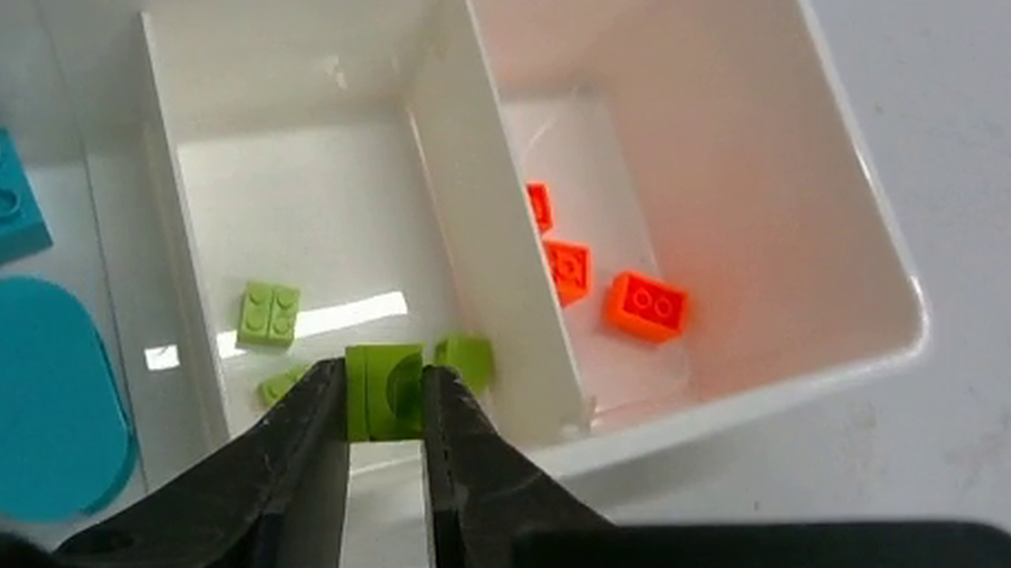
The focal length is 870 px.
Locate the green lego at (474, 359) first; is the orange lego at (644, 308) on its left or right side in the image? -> Right
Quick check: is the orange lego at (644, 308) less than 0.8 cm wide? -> No
